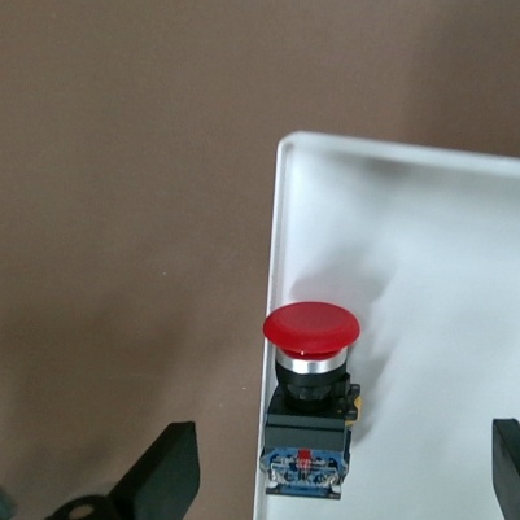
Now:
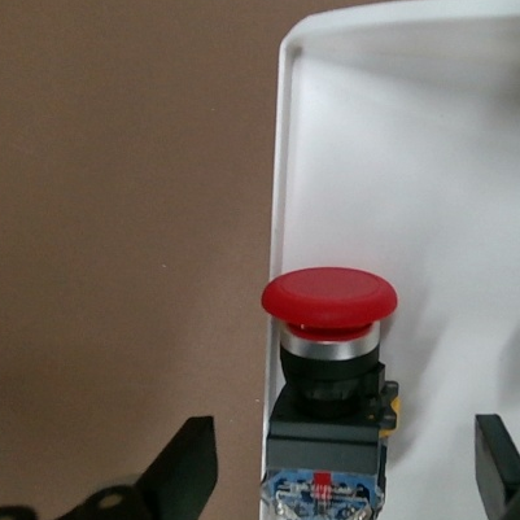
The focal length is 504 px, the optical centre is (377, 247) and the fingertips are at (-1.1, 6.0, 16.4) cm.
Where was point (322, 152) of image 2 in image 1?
[307, 219]
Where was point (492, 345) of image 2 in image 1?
[429, 359]
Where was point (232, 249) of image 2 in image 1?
[224, 261]
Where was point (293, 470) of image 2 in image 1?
[283, 448]
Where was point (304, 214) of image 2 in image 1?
[294, 263]
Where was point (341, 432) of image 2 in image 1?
[318, 422]
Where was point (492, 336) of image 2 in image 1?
[428, 352]
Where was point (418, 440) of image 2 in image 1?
[374, 426]
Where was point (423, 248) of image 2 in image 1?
[379, 289]
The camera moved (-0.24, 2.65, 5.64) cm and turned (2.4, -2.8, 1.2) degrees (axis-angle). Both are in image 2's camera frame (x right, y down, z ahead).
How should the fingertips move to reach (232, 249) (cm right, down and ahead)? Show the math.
Same point in image 1: (224, 261)
Lens distortion: small
Corrected for the turn = (224, 261) rotated by (-2.4, 2.8, -1.2) degrees = (251, 285)
Shift in y = 285 - 249 = 36 px
Pixels from centre = 285 - 247 = 38 px
Depth = (focal length * move down - pixels from centre * move ahead) / shift = (504 * 2.65 - 38 * 5.64) / 36 = (1335.6 - 214.32) / 36 = 1121.28 / 36 = 31.1 cm
Right of the camera = (x - centre x) * depth / focal length = (232 - 377) * 31.1 / 504 = -8.9 cm
Down from the camera = (y - centre y) * depth / focal length = (249 - 247) * 31.1 / 504 = 0.1 cm
From the fingertips = (right, down, depth) - fingertips = (-8.9, 0.1, 31.1) - (-1.1, 6.0, 16.4) = (-7.8, -5.9, 14.7) cm
Between the fingers? no
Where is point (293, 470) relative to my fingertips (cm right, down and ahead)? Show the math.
Same point in image 1: (283, 448)
Lens distortion: small
Corrected for the turn = (283, 448) rotated by (-2.4, 2.8, -1.2) degrees = (311, 473)
Shift in x = 311 - 293 = 18 px
Pixels from centre = 311 - 377 = -66 px
Depth = (focal length * move right - pixels from centre * move ahead) / shift = (504 * (-0.24) - (-66) * 5.64) / 18 = (-120.96 - (-372.24)) / 18 = 251.28 / 18 = 14.0 cm
Right of the camera = (x - centre x) * depth / focal length = (293 - 377) * 14.0 / 504 = -2.3 cm
Down from the camera = (y - centre y) * depth / focal length = (470 - 247) * 14.0 / 504 = 6.2 cm
From the fingertips = (right, down, depth) - fingertips = (-2.3, 6.2, 14.0) - (-1.1, 6.0, 16.4) = (-1.2, 0.2, -2.4) cm
Between the fingers? yes
